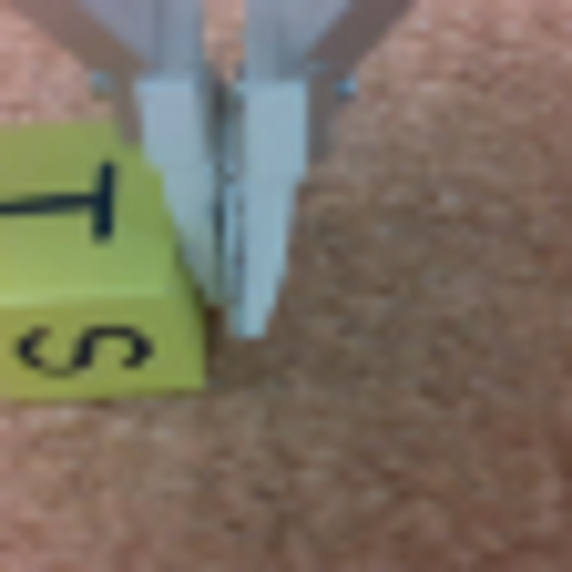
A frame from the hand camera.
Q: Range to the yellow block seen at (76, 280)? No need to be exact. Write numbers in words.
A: twenty-three centimetres
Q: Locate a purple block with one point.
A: purple block not visible
